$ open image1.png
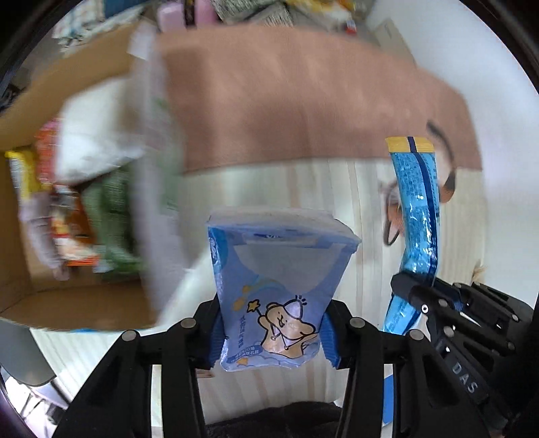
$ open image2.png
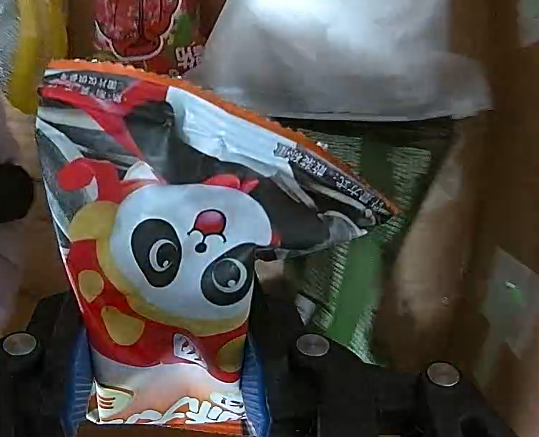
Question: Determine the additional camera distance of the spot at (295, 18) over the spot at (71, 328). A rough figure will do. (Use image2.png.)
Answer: 6 cm

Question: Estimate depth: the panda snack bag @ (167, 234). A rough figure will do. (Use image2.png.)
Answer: 8 cm

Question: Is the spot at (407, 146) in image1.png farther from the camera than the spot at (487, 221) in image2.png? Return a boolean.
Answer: False

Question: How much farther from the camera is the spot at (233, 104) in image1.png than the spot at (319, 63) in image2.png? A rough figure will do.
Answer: 5 cm

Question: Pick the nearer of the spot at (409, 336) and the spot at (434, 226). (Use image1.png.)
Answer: The spot at (409, 336)

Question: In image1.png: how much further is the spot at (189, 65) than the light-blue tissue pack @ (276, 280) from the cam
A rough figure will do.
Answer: 9 cm

